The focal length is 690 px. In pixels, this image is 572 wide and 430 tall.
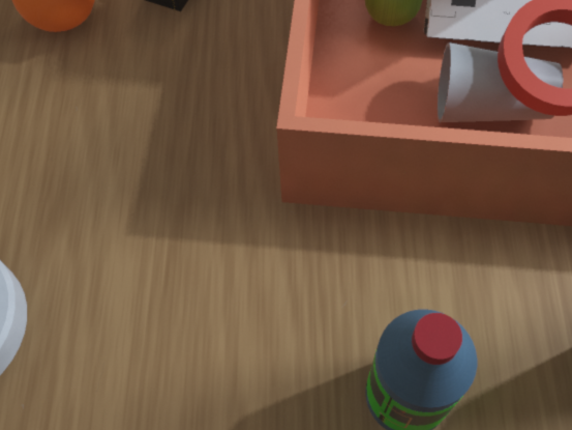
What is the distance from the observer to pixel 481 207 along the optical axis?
61.4 cm

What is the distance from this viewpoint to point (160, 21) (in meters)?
0.757

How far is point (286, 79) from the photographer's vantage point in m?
0.563

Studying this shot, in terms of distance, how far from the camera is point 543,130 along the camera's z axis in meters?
0.673

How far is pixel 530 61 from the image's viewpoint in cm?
63.1

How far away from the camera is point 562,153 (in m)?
0.527

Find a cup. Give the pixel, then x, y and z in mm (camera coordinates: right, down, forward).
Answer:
(484,87), at (182, -117, 621)

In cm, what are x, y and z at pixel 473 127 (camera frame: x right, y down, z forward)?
(18.7, -8.7, 67.6)

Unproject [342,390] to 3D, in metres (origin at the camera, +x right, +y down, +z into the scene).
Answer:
(0.047, 0.144, 0.562)

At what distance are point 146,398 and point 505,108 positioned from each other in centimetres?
40.9

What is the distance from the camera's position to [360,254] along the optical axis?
24.36 inches

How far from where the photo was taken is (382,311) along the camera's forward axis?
59.3 cm
